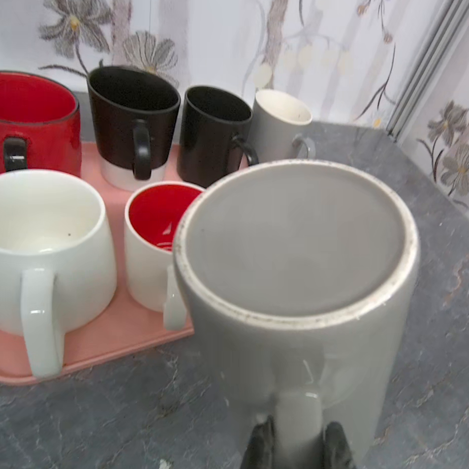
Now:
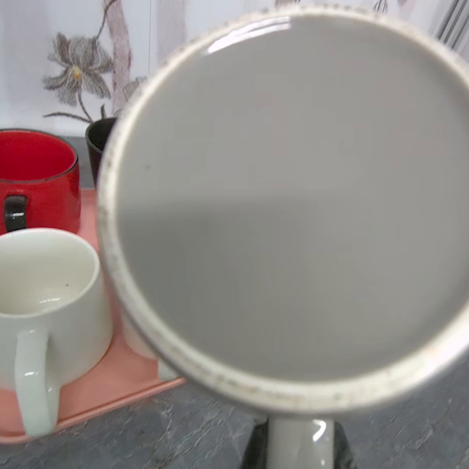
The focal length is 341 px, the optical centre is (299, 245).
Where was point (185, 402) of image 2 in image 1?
[190, 354]
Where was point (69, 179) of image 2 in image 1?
[70, 127]
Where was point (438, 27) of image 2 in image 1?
out of view
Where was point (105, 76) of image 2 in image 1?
[104, 28]
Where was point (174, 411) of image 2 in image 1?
[179, 362]
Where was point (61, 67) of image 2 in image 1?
[58, 15]
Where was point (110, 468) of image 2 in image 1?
[116, 413]
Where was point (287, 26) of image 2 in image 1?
moved
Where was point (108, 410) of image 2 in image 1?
[113, 358]
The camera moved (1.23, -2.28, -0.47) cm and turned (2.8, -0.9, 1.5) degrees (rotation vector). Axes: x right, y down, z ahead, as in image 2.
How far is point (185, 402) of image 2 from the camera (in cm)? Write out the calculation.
Same point in image 1: (190, 354)
Lens distortion: small, but non-square pixels can throw off triangulation
Depth: about 29.9 cm
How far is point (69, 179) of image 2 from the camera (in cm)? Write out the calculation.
Same point in image 1: (70, 127)
Lens distortion: small, but non-square pixels can throw off triangulation
Depth: about 32.7 cm
